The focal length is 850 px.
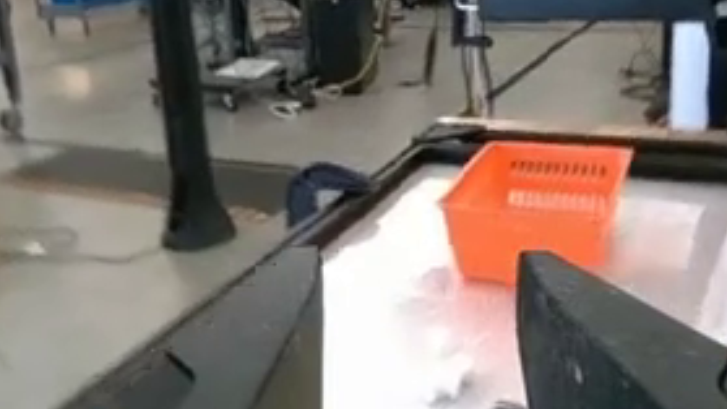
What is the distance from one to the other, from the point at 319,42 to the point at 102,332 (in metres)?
2.977

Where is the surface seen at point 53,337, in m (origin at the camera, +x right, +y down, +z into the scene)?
(-0.878, 0.373, 2.399)

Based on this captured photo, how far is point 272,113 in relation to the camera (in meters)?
4.669

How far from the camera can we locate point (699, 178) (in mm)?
735

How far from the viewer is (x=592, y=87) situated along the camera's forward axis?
437.9cm

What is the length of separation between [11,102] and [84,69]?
0.958 meters

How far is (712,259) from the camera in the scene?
585 millimetres

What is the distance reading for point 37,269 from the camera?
2849mm

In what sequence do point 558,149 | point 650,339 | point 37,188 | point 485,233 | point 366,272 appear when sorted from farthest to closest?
point 37,188, point 558,149, point 366,272, point 485,233, point 650,339

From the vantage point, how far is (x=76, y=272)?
2834 millimetres

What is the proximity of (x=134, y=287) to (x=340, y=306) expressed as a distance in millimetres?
2242

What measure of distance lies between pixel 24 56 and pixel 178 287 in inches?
150.83

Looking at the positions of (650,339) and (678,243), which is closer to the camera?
(650,339)

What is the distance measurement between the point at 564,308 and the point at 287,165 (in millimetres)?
3722

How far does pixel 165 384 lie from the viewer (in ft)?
0.232

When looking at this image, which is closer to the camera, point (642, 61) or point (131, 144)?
point (131, 144)

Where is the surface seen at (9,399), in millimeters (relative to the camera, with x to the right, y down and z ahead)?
(-874, 479, 2097)

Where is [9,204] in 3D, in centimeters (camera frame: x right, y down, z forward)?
(-147.7, -0.3, 348.9)

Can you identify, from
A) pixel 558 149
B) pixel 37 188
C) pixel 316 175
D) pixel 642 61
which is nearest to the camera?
pixel 558 149

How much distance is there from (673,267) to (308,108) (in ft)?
13.921

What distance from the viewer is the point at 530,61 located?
4707 millimetres

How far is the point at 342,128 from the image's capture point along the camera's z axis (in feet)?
14.070

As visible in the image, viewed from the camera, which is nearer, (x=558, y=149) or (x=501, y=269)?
(x=501, y=269)
